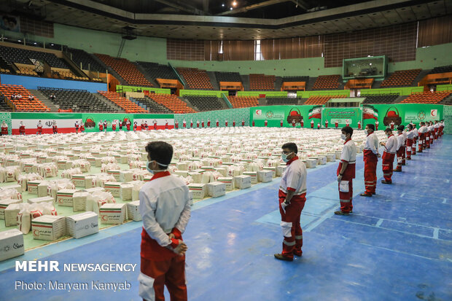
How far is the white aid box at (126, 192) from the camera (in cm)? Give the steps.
Edge pixels: (126, 183), (126, 201)
Actual size ~ 35.4 cm
Apparent size = 201 - 183 = 18 px
Focal length ~ 290 px
Distance from the camera = focal length * actual size / apparent size = 290 * 35.4 / 18 = 570.3 cm
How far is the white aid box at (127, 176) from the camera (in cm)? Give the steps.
Edge pixels: (119, 176), (133, 176)
Actual size ~ 33.1 cm
Apparent size = 133 - 119 = 14 px
Distance from the camera = focal length * actual size / apparent size = 290 * 33.1 / 14 = 685.6 cm
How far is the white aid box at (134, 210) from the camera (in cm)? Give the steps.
Edge pixels: (133, 201), (135, 221)
Actual size ~ 33.7 cm
Apparent size = sqrt((135 - 133)**2 + (221 - 201)**2) = 20 px
Distance from the camera = focal length * actual size / apparent size = 290 * 33.7 / 20 = 488.6 cm
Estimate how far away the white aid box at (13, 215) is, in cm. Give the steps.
Edge pixels: (12, 203), (12, 226)
Actual size ~ 35.1 cm
Apparent size = 226 - 203 = 23 px
Distance from the camera = focal length * actual size / apparent size = 290 * 35.1 / 23 = 442.6 cm
